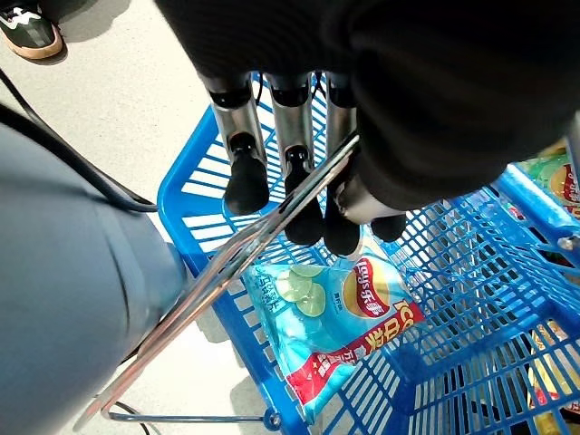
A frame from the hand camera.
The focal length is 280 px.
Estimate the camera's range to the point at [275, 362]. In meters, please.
~0.256 m.
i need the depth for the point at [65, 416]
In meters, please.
~0.135 m.
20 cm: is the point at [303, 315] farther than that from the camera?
Yes.
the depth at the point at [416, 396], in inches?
~14.4 in.
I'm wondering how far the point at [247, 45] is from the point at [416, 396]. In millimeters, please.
~426 mm.
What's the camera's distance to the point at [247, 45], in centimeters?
~6.6 cm.
